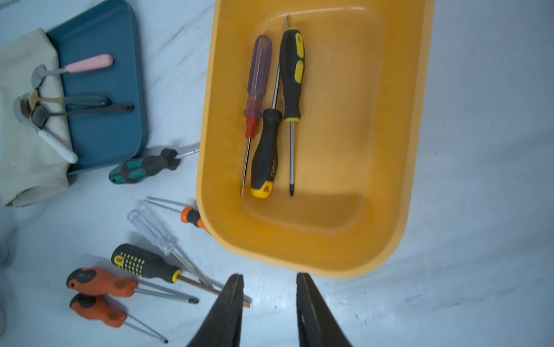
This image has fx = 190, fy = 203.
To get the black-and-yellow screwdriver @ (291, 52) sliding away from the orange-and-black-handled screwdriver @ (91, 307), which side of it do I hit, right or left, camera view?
Left

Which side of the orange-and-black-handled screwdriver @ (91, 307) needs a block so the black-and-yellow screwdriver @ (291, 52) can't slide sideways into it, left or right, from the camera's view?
Right

